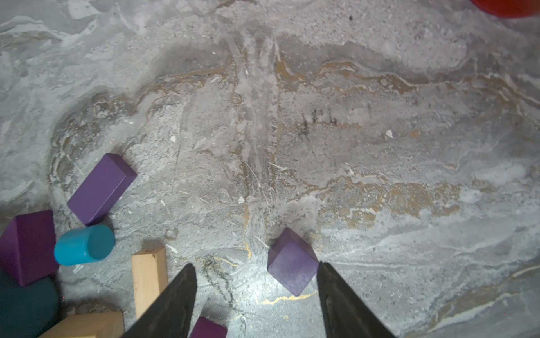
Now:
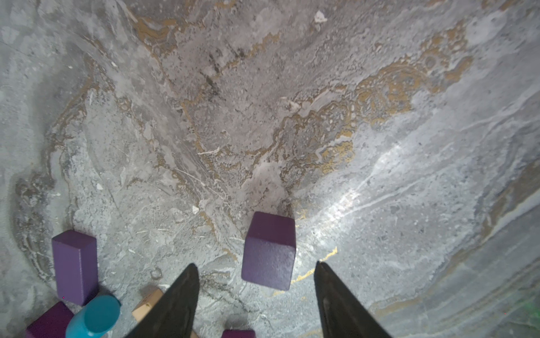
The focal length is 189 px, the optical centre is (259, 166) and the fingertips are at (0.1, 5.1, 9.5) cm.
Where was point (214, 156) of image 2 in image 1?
[280, 171]
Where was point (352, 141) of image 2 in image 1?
[376, 216]
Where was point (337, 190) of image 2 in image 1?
[352, 243]
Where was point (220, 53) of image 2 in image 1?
[322, 113]
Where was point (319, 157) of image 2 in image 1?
[350, 214]
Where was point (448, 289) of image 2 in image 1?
out of view
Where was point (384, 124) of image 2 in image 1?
[399, 216]
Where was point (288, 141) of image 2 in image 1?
[336, 192]
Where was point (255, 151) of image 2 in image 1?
[310, 185]
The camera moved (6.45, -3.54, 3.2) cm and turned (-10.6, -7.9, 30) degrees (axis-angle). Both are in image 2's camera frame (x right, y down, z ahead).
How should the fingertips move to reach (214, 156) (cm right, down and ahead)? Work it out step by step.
In image 1: (280, 171)
Lens distortion: small
Corrected for the turn = (280, 171) rotated by (10.6, 7.9, -30) degrees = (297, 118)
Shift in x = 297 − 214 = 83 px
Pixels from centre = 297 − 259 = 38 px
Depth = (focal length × move right − pixels from centre × move ahead) ÷ shift = (189 × 6.45 − 38 × 3.2) ÷ 83 = (1219.05 − 121.6) ÷ 83 = 1097.45 ÷ 83 = 13.2 cm
Right of the camera = (x − centre x) × depth ÷ focal length = (214 − 259) × 13.2 ÷ 189 = -3.1 cm
Down from the camera = (y − centre y) × depth ÷ focal length = (156 − 166) × 13.2 ÷ 189 = -0.7 cm
Offset = (right, down, depth) − fingertips = (-3.1, -0.7, 13.2) − (0.1, 5.1, 9.5) = (-3.2, -5.8, 3.7) cm
Is that point where the fingertips would close? no
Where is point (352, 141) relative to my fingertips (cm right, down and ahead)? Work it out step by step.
In image 1: (376, 216)
Lens distortion: small
Corrected for the turn = (376, 216) rotated by (10.6, 7.9, -30) degrees = (416, 106)
Shift in x = 416 − 352 = 64 px
Pixels from centre = 416 − 259 = 157 px
Depth = (focal length × move right − pixels from centre × move ahead) ÷ shift = (189 × 6.45 − 157 × 3.2) ÷ 64 = (1219.05 − 502.4) ÷ 64 = 716.65 ÷ 64 = 11.2 cm
Right of the camera = (x − centre x) × depth ÷ focal length = (352 − 259) × 11.2 ÷ 189 = 5.5 cm
Down from the camera = (y − centre y) × depth ÷ focal length = (141 − 166) × 11.2 ÷ 189 = -1.5 cm
Offset = (right, down, depth) − fingertips = (5.5, -1.5, 11.2) − (0.1, 5.1, 9.5) = (5.4, -6.6, 1.7) cm
Is that point where the fingertips would close? no
